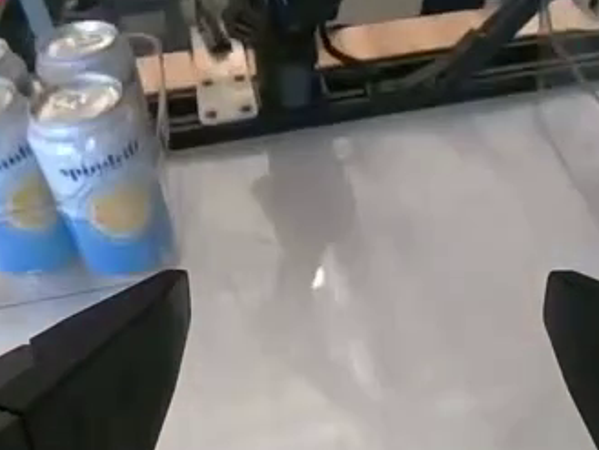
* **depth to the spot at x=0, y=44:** 40.5cm
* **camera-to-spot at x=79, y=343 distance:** 7.6cm
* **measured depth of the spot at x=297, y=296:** 38.7cm
